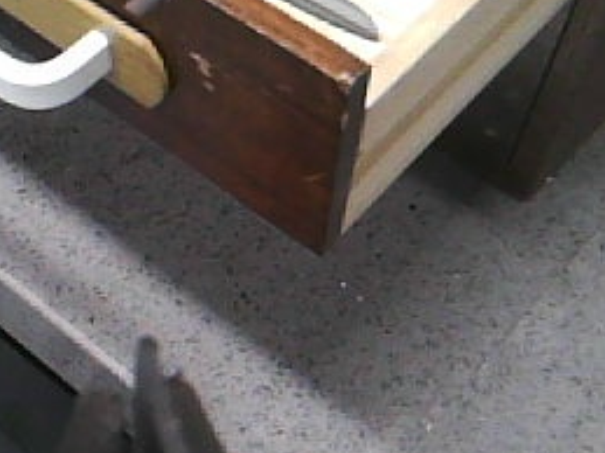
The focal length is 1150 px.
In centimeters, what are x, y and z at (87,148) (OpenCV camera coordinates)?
(-9.2, -3.4, 48.9)

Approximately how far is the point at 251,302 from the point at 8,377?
0.547 ft

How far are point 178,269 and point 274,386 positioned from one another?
0.06m

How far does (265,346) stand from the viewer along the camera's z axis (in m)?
0.44

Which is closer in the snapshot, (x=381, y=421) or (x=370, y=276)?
(x=381, y=421)

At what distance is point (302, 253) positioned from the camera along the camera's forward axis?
1.540 feet

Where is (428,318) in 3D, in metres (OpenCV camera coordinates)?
(0.047, 0.035, 0.459)

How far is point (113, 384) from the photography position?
43.8cm

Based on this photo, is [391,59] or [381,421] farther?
[381,421]

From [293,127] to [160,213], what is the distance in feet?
0.60

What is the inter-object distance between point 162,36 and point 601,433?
0.754 ft

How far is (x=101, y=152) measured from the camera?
1.600ft

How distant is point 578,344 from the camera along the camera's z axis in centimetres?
46.1

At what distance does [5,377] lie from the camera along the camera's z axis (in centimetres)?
55.9

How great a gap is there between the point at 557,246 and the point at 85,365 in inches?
7.69

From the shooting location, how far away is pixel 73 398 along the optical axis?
0.50 m

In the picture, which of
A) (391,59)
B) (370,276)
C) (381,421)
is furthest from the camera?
(370,276)

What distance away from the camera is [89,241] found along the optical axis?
461mm

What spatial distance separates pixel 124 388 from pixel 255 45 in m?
0.19

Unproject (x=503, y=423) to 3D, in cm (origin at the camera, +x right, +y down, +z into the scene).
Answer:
(7.1, 7.0, 43.7)

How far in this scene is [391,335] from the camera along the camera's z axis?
453mm

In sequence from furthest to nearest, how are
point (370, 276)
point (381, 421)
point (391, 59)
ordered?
point (370, 276) → point (381, 421) → point (391, 59)
